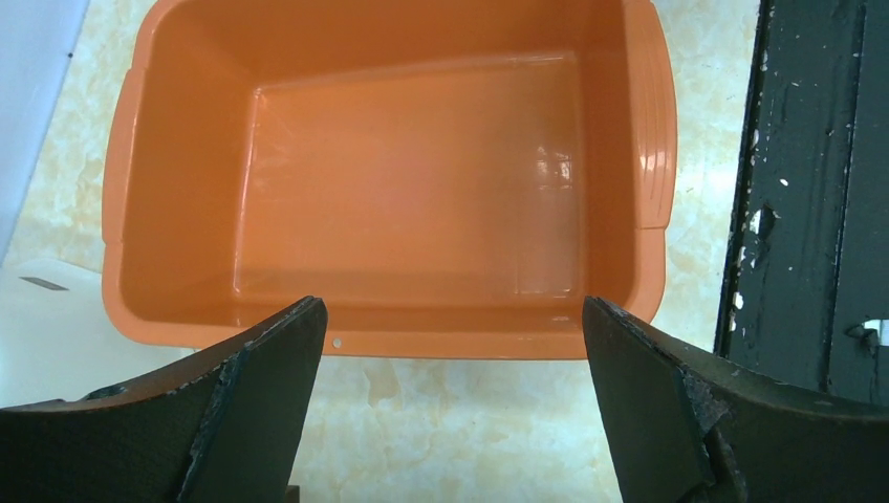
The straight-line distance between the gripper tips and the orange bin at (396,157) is 277 millimeters.
